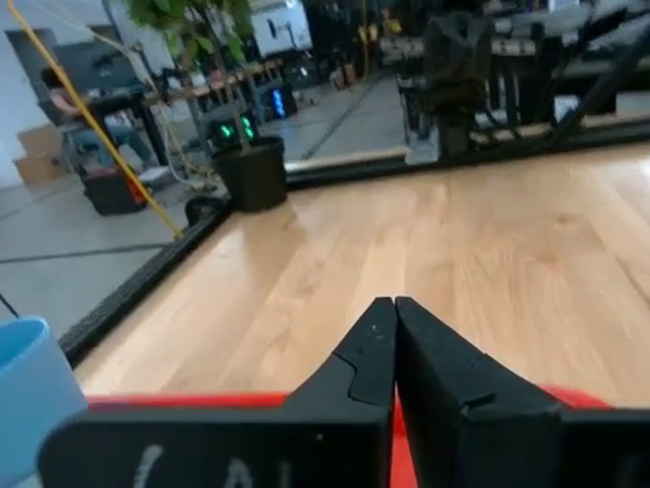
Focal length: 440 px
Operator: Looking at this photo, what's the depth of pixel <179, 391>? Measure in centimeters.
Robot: About 35.2 cm.
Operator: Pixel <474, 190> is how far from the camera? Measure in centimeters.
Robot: About 57.4 cm.
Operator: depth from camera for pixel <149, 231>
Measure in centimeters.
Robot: About 345.1 cm.
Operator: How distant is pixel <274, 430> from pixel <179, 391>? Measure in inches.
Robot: About 13.8 in.
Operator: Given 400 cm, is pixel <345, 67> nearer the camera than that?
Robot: No.
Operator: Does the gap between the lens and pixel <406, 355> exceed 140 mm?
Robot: No.
